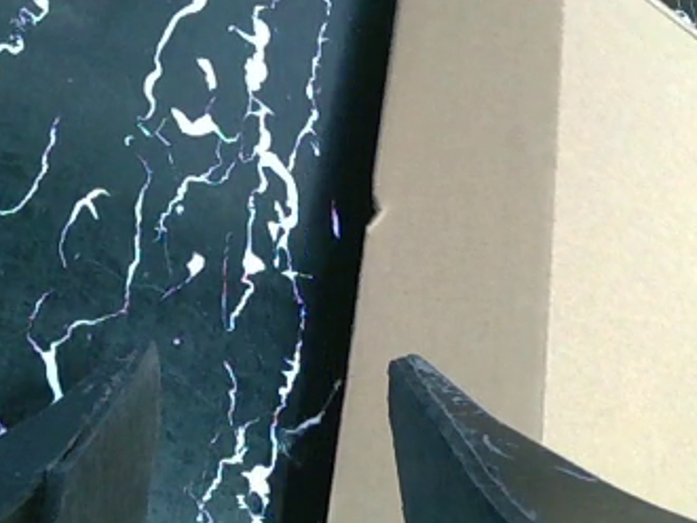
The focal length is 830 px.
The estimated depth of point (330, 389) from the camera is 0.28 m.
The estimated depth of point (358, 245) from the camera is 0.30 m.
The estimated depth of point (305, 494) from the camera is 0.27 m.
